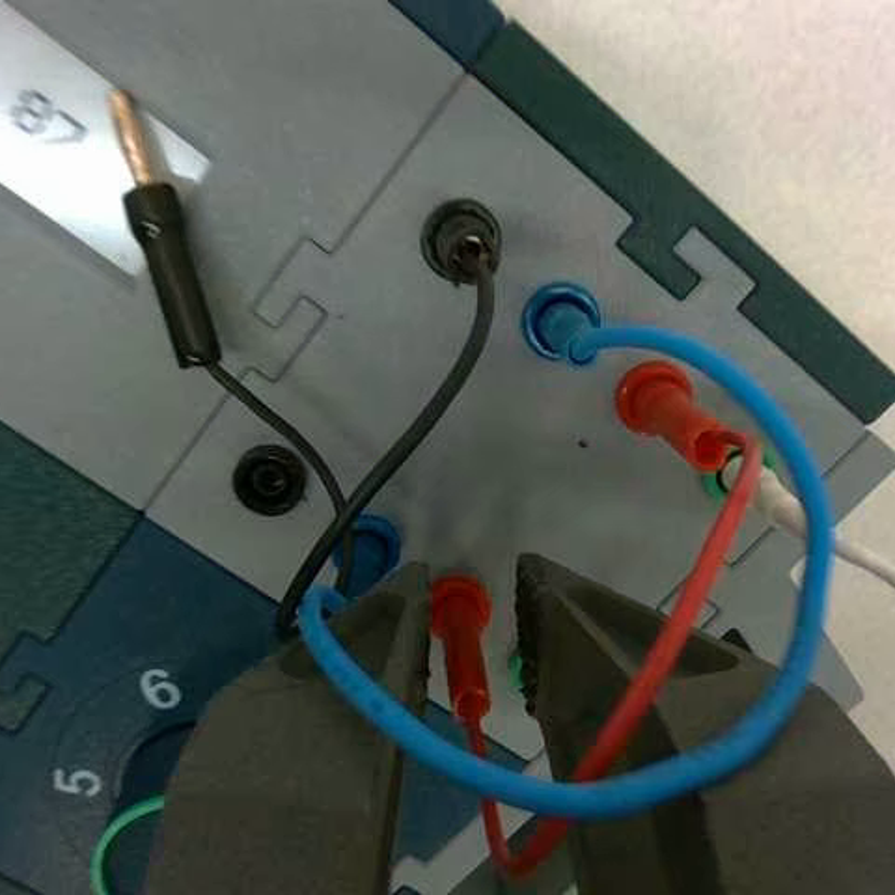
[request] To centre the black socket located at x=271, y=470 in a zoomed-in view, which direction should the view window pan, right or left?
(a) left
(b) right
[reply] a
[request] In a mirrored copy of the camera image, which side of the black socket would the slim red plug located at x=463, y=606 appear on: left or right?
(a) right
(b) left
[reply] b
